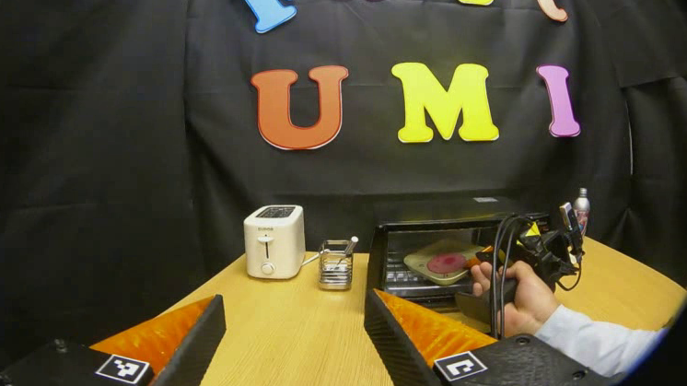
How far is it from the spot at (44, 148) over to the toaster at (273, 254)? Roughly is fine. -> The direct distance between the spot at (44, 148) and the toaster at (273, 254) works out to 0.62 m.
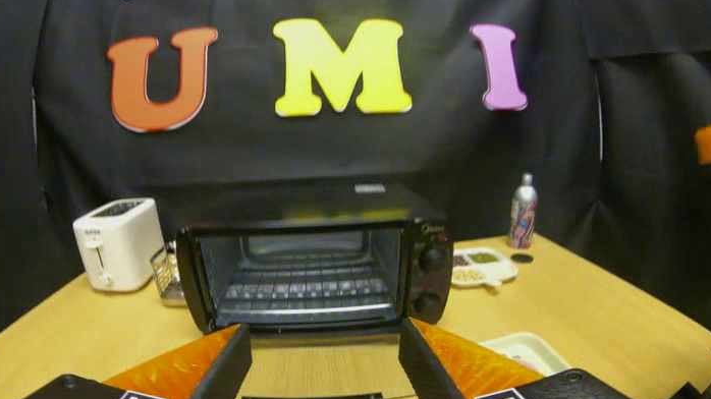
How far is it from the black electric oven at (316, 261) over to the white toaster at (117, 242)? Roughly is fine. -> The direct distance between the black electric oven at (316, 261) and the white toaster at (117, 242) works out to 0.34 m.
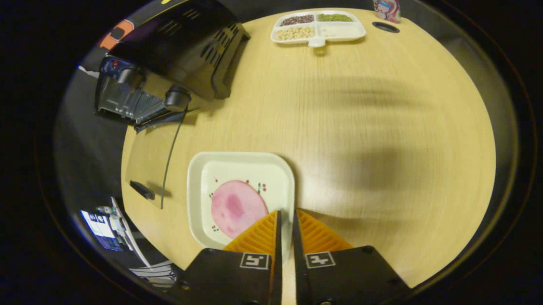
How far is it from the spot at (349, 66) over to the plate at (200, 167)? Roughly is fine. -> The direct distance between the spot at (349, 66) and the plate at (200, 167) works out to 0.25 m.
